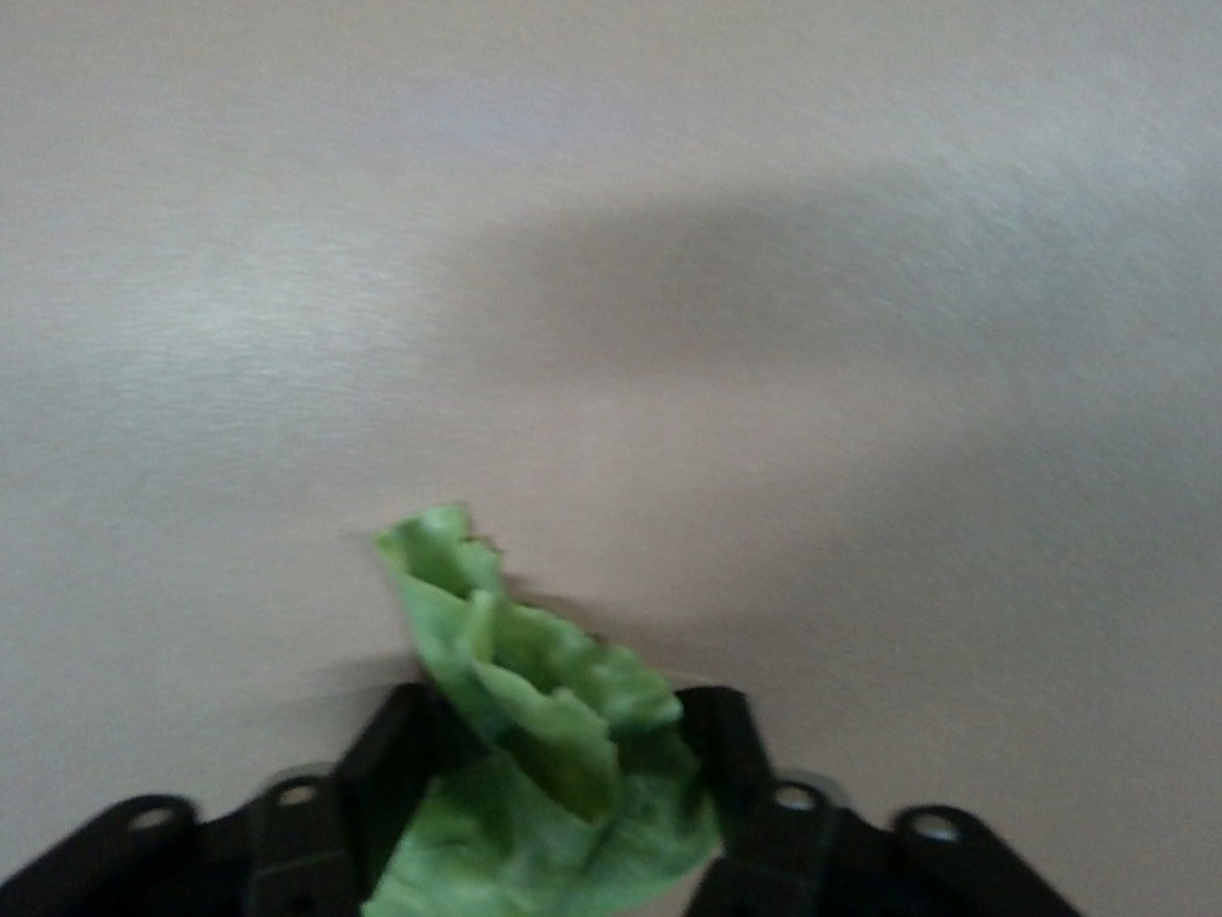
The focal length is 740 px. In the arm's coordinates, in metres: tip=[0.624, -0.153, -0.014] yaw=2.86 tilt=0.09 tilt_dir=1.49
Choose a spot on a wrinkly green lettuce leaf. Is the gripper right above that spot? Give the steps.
Wrinkly green lettuce leaf: at (526, 734)
Going straight down, the gripper lands at: (570, 746)
Gap right in the picture ≈ -0.005 m
Gap up in the picture ≈ 0.021 m
Picture right, in the arm's axes = (cos(yaw), sin(yaw)) = (cos(2.86), sin(2.86)) = (-0.961, 0.278)
Picture up, in the arm's axes = (-sin(yaw), cos(yaw)) = (-0.278, -0.961)
Move = gap right * picture right + gap up * picture up = -0.005 * (-0.961, 0.278) + 0.021 * (-0.278, -0.961) = (-0.001, -0.022) m
New position = tip + move = (0.624, -0.153) + (-0.001, -0.022) = (0.623, -0.175) m
Length of the move = sqrt((-0.001)^2 + (-0.022)^2) = 0.022 m
Lined up (within 0.02 m)? 0.022 >= 0.02, so no
